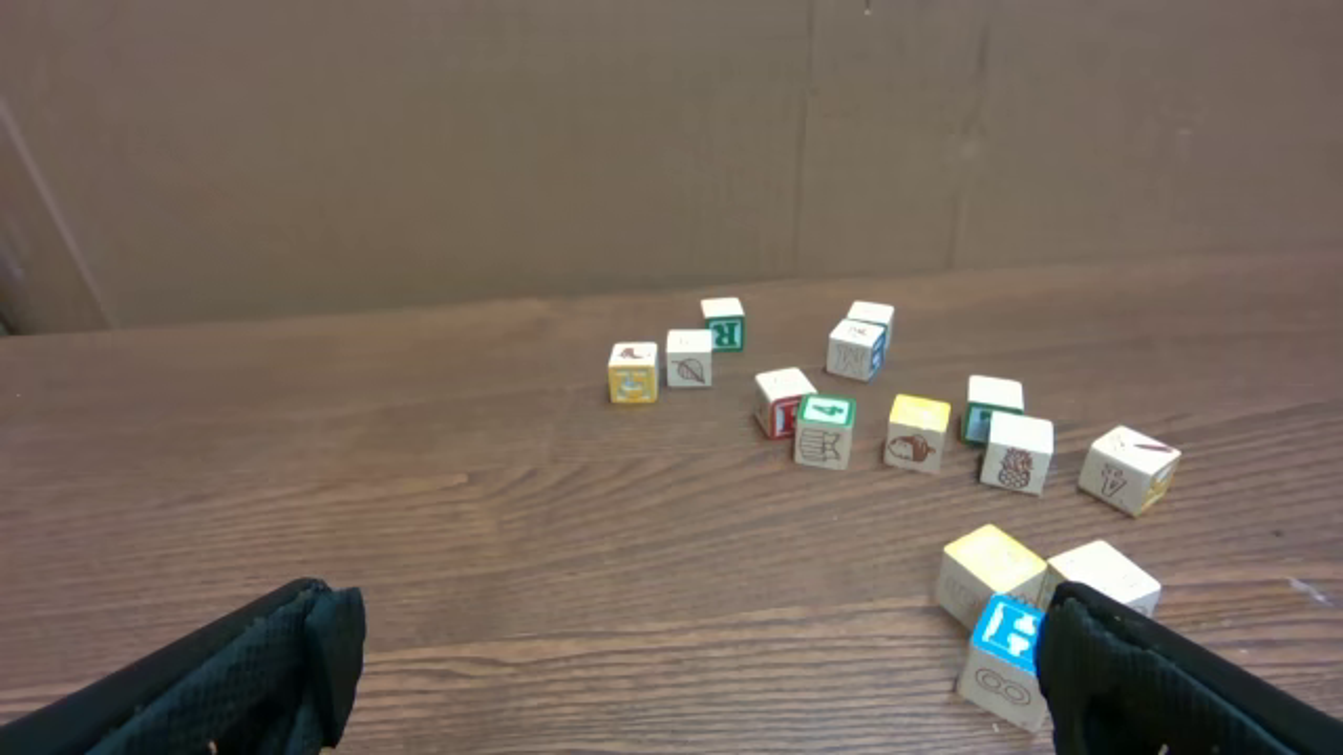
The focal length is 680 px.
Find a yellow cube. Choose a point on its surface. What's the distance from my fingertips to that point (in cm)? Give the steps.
Where the fingertips would meet: pixel (669, 621), depth ~ 9.5 cm
Yellow cube: pixel (920, 416), depth ~ 37.7 cm
Forward = object depth - fingertip depth = 37.7 - 9.5 = 28.2 cm
Right of the fingertips ~ 13.6 cm
Down from the fingertips ~ -1.4 cm
Straight-line distance = sqrt(forward**2 + right**2 + down**2) = sqrt(28.2**2 + 13.6**2 + (-1.4)**2) = 31.3 cm
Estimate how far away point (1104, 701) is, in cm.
7.9
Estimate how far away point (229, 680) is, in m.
0.070
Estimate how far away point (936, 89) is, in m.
0.562
